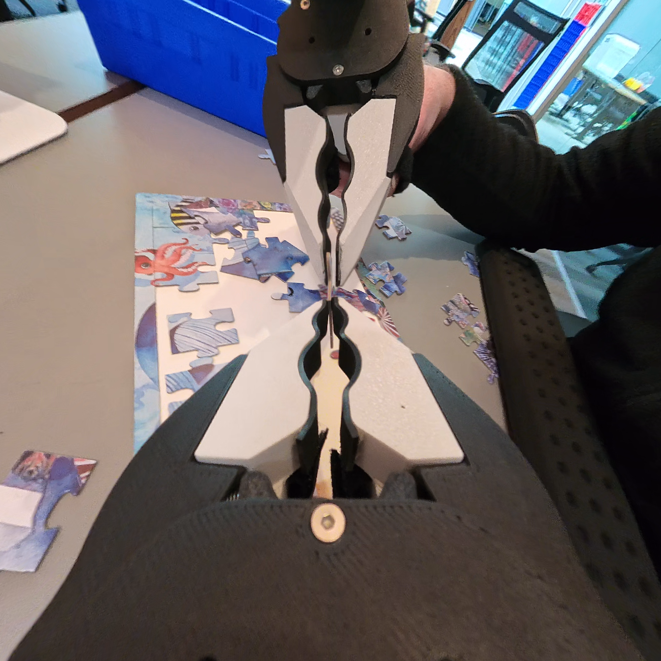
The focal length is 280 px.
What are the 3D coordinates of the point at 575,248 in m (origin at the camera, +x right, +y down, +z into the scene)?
(0.329, -0.111, 0.373)

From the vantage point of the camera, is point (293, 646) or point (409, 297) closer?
point (293, 646)

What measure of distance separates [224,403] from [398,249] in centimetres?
31.8

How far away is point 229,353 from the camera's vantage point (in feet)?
0.688

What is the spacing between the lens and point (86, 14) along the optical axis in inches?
12.56

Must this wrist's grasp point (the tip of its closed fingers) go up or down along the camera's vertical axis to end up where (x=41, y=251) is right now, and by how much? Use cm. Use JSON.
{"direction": "up", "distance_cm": 4.3}

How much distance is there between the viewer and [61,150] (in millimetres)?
266

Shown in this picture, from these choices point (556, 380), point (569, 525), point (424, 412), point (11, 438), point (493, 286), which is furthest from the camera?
point (493, 286)

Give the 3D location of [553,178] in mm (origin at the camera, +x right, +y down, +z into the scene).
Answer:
(262, -179, 326)

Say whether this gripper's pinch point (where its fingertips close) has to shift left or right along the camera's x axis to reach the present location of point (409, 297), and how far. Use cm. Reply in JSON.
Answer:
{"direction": "right", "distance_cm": 8.7}

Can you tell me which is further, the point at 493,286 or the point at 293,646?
the point at 493,286

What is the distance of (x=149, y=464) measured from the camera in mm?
62

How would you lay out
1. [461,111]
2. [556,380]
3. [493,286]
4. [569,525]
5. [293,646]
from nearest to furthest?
[293,646] < [569,525] < [461,111] < [556,380] < [493,286]

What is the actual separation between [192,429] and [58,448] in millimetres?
145

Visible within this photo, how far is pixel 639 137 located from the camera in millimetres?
279

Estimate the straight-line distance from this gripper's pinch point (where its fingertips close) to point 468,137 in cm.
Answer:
24.5

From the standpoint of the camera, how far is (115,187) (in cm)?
26.1

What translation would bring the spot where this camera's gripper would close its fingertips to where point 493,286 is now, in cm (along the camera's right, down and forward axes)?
(20.1, -3.9, 19.0)

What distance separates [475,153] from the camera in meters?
0.280

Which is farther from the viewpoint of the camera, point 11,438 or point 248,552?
point 11,438

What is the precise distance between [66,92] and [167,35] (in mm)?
131

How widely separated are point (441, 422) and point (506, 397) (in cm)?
23.7

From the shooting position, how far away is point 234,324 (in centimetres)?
22.3

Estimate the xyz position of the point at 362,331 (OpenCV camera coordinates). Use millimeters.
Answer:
(12, 0, 107)

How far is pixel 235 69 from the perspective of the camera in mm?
331

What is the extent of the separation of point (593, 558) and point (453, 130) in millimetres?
354

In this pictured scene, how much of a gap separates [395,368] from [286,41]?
0.190 metres
